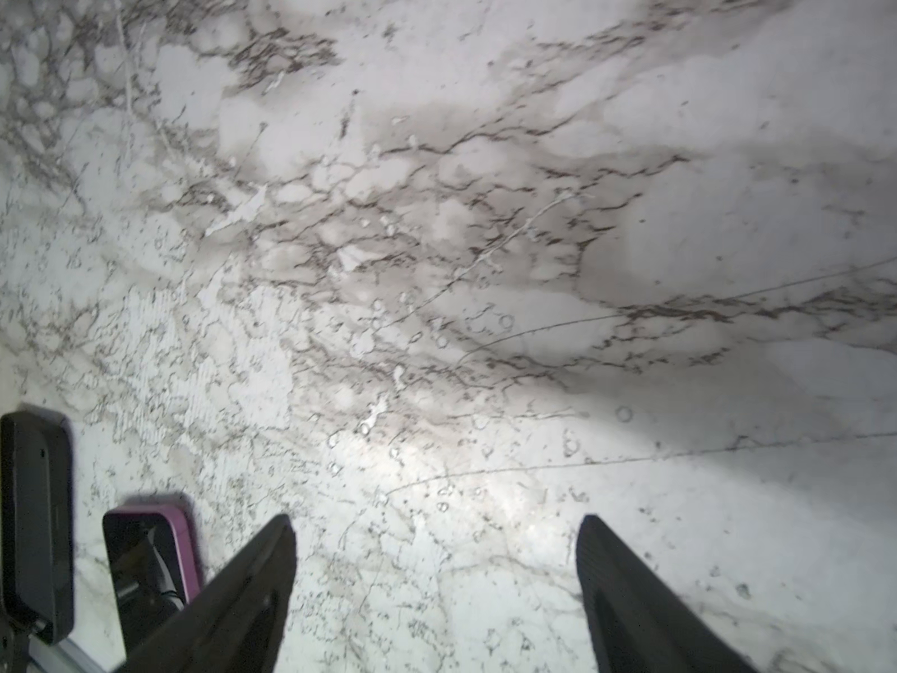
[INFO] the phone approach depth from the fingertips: 0.085 m
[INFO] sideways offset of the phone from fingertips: left by 0.168 m
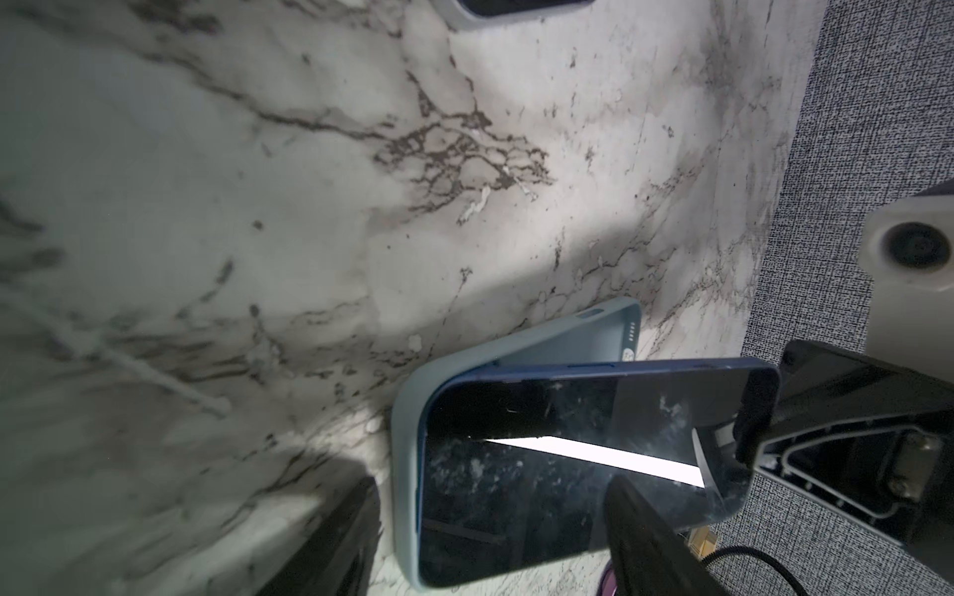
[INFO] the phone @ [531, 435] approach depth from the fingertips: 0.016 m
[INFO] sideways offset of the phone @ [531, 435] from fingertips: right by 0.014 m
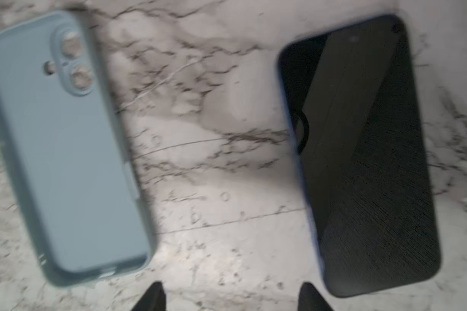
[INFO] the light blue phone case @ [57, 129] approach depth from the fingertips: 0.089 m
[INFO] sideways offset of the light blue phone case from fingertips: left by 0.109 m
